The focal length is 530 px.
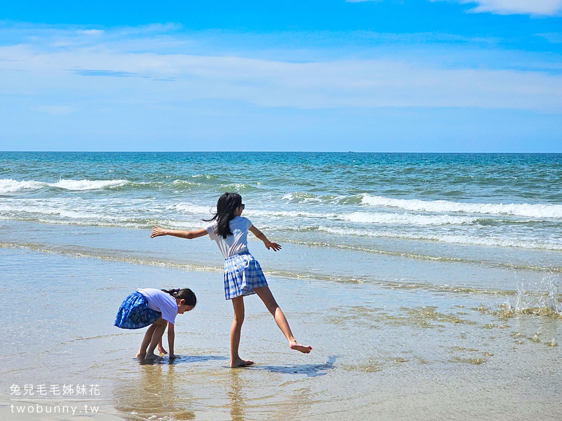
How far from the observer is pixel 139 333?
18.1 ft

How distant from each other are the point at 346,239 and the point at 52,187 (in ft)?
69.4

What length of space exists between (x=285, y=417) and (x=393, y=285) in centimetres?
455

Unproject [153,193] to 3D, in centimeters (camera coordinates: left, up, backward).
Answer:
(603, 79, -2517)

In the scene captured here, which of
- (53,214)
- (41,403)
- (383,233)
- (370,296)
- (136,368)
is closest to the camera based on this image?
(41,403)

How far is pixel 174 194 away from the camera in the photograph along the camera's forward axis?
81.5ft

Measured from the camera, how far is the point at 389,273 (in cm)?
862

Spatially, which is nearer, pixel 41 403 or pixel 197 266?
pixel 41 403

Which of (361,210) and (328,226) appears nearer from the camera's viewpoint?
(328,226)

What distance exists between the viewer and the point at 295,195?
22.5m

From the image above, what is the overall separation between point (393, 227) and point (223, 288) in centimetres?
743

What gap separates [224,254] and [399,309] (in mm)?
2710

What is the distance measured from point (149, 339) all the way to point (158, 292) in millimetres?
433

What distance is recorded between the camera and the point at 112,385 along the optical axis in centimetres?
405

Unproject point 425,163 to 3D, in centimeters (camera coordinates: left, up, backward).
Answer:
(-1535, 498, -5641)

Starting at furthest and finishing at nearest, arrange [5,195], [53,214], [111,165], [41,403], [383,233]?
1. [111,165]
2. [5,195]
3. [53,214]
4. [383,233]
5. [41,403]

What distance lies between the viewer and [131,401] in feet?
12.3

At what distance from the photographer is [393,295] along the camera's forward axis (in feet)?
23.6

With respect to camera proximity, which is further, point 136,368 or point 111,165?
point 111,165

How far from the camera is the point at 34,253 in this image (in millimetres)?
10109

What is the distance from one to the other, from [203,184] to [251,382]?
990 inches

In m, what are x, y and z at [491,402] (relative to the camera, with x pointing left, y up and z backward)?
(-1.50, -1.37, -3.79)

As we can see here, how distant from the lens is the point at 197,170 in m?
44.8
